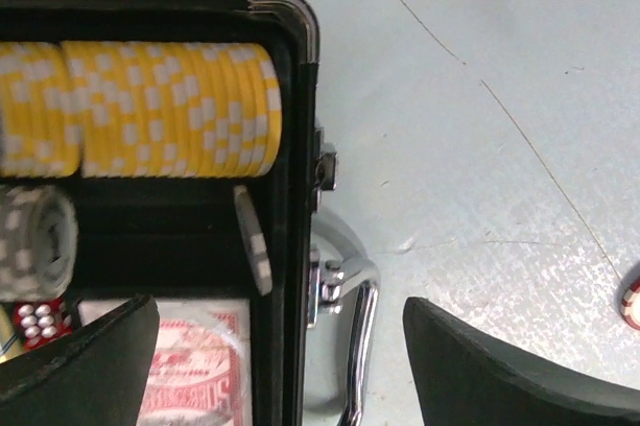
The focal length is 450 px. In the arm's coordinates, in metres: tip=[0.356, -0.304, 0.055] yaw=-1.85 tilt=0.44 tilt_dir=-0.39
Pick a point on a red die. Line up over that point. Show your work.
Red die: at (42, 318)
Spot straight below the gripper: (276, 298)
Offset right in the image ≈ -0.090 m
Offset up in the image ≈ -0.016 m
Image right, in the arm's axes = (cos(yaw), sin(yaw)) = (cos(-1.85), sin(-1.85)) = (-0.276, -0.961)
Image up, in the arm's axes = (-sin(yaw), cos(yaw)) = (0.961, -0.276)
Move = offset right × image right + offset up × image up = -0.090 × (-0.276, -0.961) + (-0.016) × (0.961, -0.276) = (0.009, 0.091) m
New position = tip + move = (0.356, -0.304) + (0.009, 0.091) = (0.365, -0.213) m
Distance to move = √(0.009² + 0.091²) = 0.091 m
Lined up already (within 0.02 m)? 0.091 ≥ 0.02, so no
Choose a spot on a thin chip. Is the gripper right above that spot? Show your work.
Thin chip: at (249, 219)
Spot straight below the gripper: (276, 298)
Offset right in the image ≈ -0.009 m
Offset up in the image ≈ 0.028 m
Image right, in the arm's axes = (cos(yaw), sin(yaw)) = (cos(-1.85), sin(-1.85)) = (-0.276, -0.961)
Image up, in the arm's axes = (-sin(yaw), cos(yaw)) = (0.961, -0.276)
Move = offset right × image right + offset up × image up = -0.009 × (-0.276, -0.961) + 0.028 × (0.961, -0.276) = (0.029, 0.001) m
New position = tip + move = (0.356, -0.304) + (0.029, 0.001) = (0.385, -0.303) m
Distance to move = √(0.029² + 0.001²) = 0.029 m
Lined up (within 0.02 m)? 0.029 ≥ 0.02, so no
